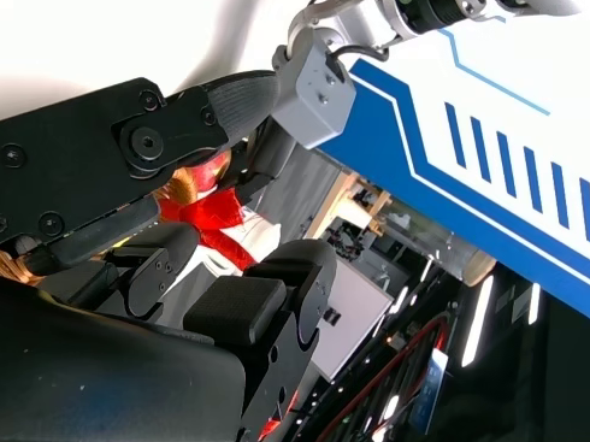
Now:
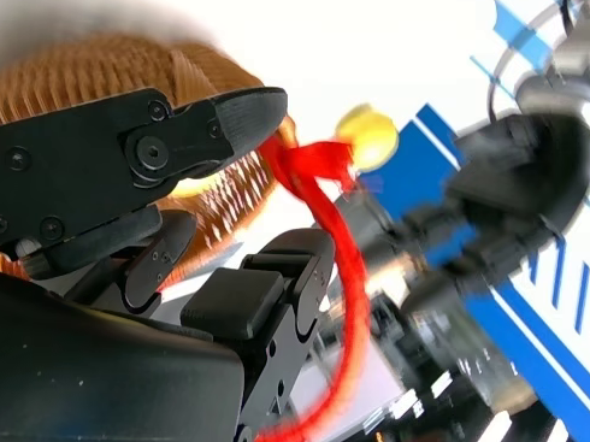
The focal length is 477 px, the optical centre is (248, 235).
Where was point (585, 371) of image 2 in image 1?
[529, 225]
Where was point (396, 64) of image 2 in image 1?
[264, 41]
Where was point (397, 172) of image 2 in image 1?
hidden
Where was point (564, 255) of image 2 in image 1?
[480, 134]
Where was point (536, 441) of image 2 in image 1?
[520, 286]
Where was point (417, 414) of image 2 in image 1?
[411, 302]
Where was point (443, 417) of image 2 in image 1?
[437, 297]
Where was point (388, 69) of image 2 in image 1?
[258, 48]
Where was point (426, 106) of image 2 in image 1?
hidden
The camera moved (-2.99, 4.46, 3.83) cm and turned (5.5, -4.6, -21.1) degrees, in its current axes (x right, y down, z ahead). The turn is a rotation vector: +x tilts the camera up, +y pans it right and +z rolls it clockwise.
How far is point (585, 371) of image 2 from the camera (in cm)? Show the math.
Match in image 1: (529, 225)
Lens distortion: too large to triangulate
Estimated depth ≈ 103.0 cm
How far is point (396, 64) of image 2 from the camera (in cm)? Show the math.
Match in image 1: (264, 41)
Lens distortion: small
Without the rotation = (264, 41) rotated by (-5.5, 4.6, 21.1) degrees = (360, 115)
Shift in y = 115 − 64 = 51 px
Pixels from centre = 115 − 235 = -120 px
Depth = (focal length × move down − pixels from centre × move ahead) ÷ shift = (477 × 4.46 − (-120) × 3.83) ÷ 51 = (2127.42 − (-459.6)) ÷ 51 = 2587.02 ÷ 51 = 50.7 cm
